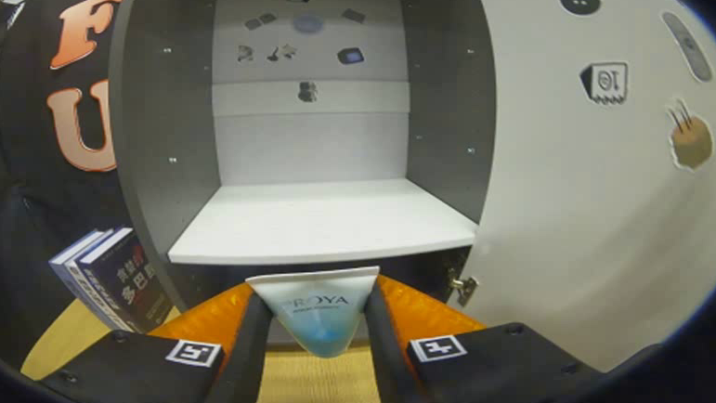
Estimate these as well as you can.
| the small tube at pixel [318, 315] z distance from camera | 131 mm |
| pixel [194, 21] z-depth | 321 mm |
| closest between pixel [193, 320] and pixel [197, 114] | pixel [193, 320] |
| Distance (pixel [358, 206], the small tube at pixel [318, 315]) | 329 mm |
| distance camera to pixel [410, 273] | 589 mm |
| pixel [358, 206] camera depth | 455 mm |
